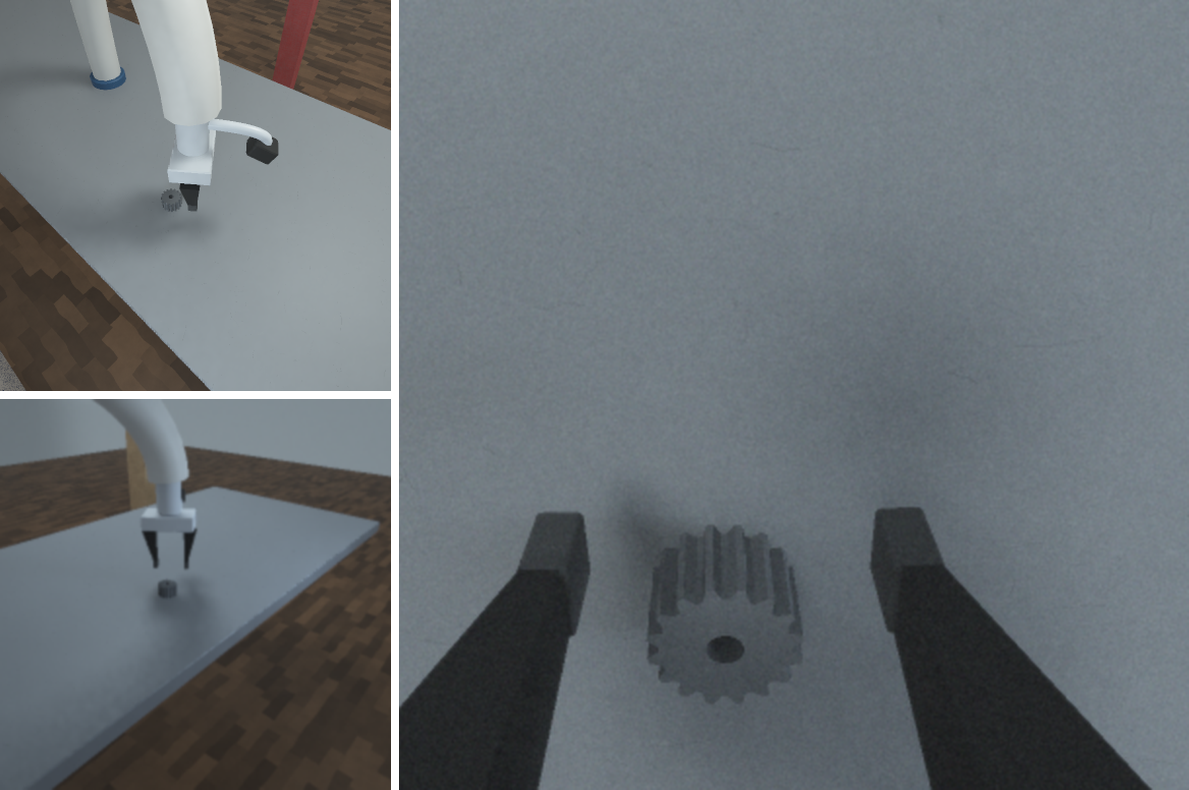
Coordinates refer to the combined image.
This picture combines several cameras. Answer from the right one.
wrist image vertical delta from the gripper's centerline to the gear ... 1.1 inches down.
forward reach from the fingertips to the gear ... 0.5 inches.
